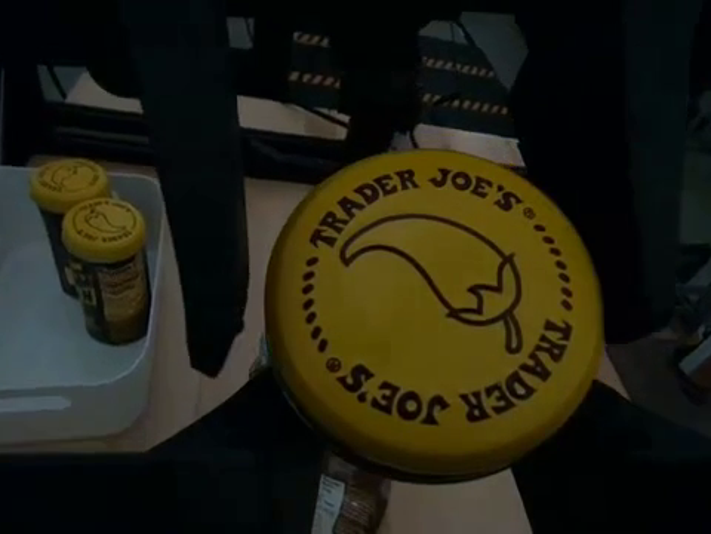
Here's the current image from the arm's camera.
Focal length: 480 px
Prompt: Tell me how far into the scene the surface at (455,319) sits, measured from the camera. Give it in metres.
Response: 0.07

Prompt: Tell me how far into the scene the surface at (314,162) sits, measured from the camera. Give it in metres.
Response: 0.58

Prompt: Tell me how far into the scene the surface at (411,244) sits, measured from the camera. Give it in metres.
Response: 0.07

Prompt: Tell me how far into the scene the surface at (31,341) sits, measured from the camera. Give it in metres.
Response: 0.37

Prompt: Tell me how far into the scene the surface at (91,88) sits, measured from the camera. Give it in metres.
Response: 0.61

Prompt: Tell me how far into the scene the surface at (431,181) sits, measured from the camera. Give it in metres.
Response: 0.07

